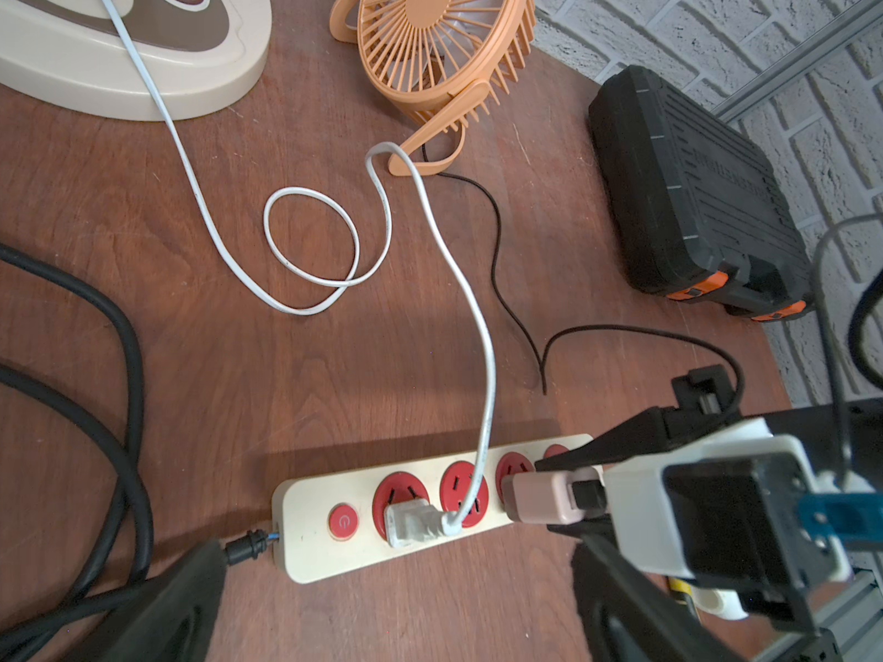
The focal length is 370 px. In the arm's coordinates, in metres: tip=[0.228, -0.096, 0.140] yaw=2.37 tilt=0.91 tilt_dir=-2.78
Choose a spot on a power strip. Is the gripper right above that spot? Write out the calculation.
Power strip: pixel (329, 543)
Going straight down, the gripper lands at: (300, 514)
Error right in the picture: about 0.015 m
Error up in the picture: about -0.013 m
Picture right, in the arm's axes = (cos(yaw), sin(yaw)) = (cos(2.37), sin(2.37)) = (-0.717, 0.697)
Picture up, in the arm's axes = (-sin(yaw), cos(yaw)) = (-0.697, -0.717)
Move = error right * picture right + error up * picture up = 0.015 * (-0.717, 0.697) + (-0.013) * (-0.697, -0.717) = (-0.002, 0.020) m
Target = tip + move = (0.228, -0.096) + (-0.002, 0.020) = (0.226, -0.076) m
Length of the move = sqrt((-0.002)^2 + 0.020^2) = 0.02010 m
Lined up (within 0.02 m)? 0.02010 >= 0.02, so no
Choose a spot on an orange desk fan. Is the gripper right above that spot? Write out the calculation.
Orange desk fan: pixel (436, 49)
Going straight down, the gripper lands at: (300, 514)
Error right in the picture: about 0.060 m
Error up in the picture: about 0.283 m
Picture right, in the arm's axes = (cos(yaw), sin(yaw)) = (cos(2.37), sin(2.37)) = (-0.717, 0.697)
Picture up, in the arm's axes = (-sin(yaw), cos(yaw)) = (-0.697, -0.717)
Move = error right * picture right + error up * picture up = 0.060 * (-0.717, 0.697) + 0.283 * (-0.697, -0.717) = (-0.240, -0.161) m
Target = tip + move = (0.228, -0.096) + (-0.240, -0.161) = (-0.012, -0.257) m
Length of the move = sqrt((-0.240)^2 + (-0.161)^2) = 0.289 m
Lined up (within 0.02 m)? 0.289 >= 0.02, so no
